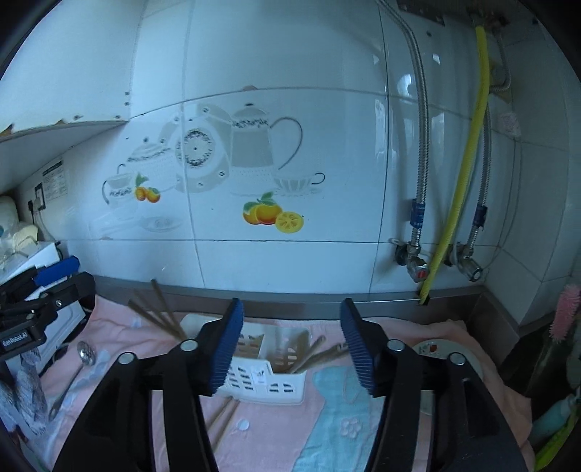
Find the counter and give the pixel. If it isn't there, say "missing".
Answer: column 276, row 428
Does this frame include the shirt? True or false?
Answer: False.
Say the depth of the yellow hose. Report lengths in centimeters. If it isn't there, say "missing".
Answer: 27.0 cm.
